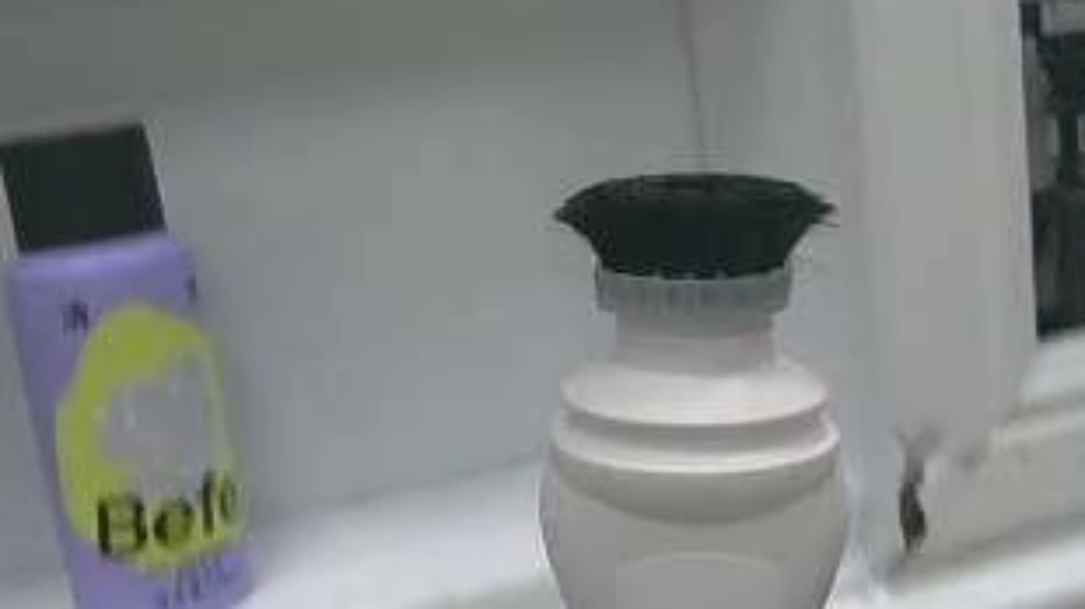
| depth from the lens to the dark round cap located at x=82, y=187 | 322 mm |
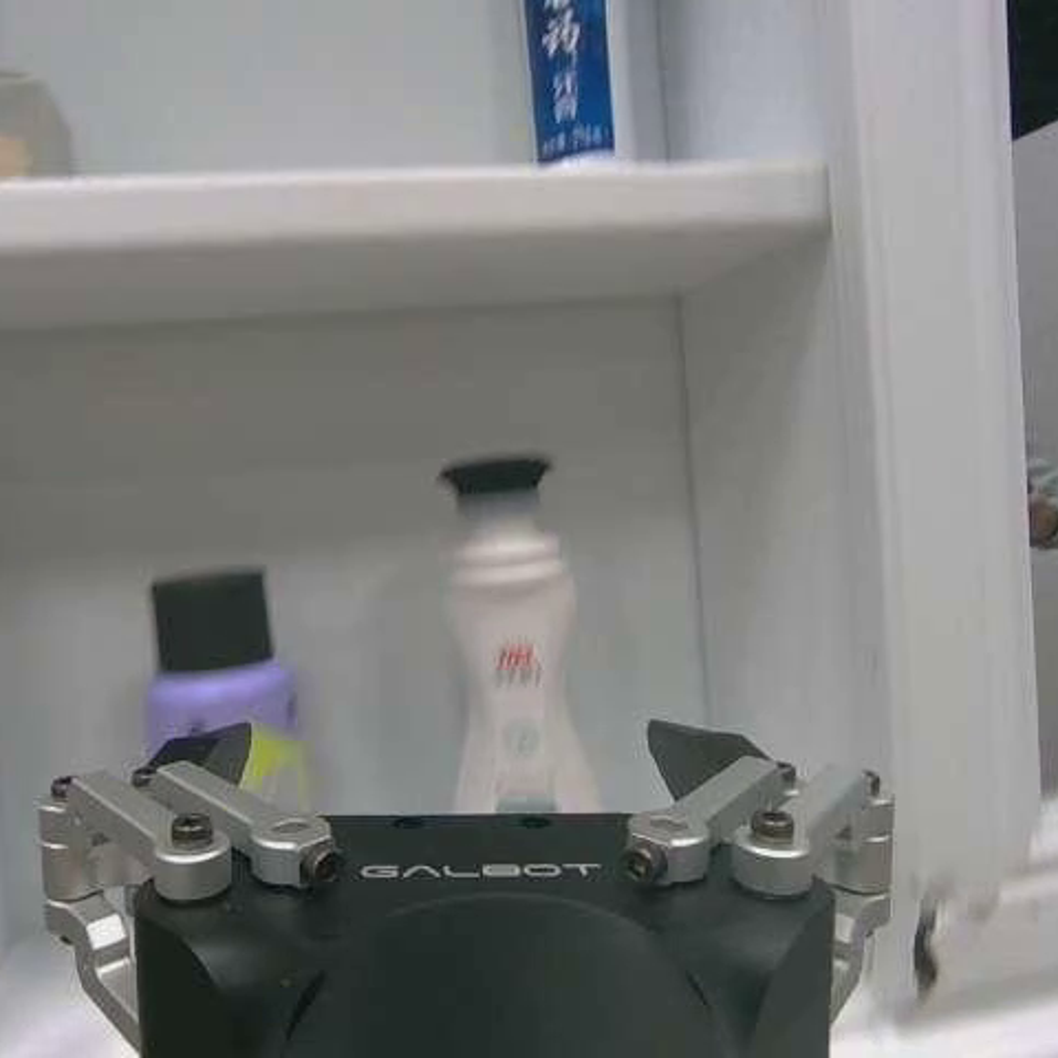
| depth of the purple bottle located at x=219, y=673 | 249 mm |
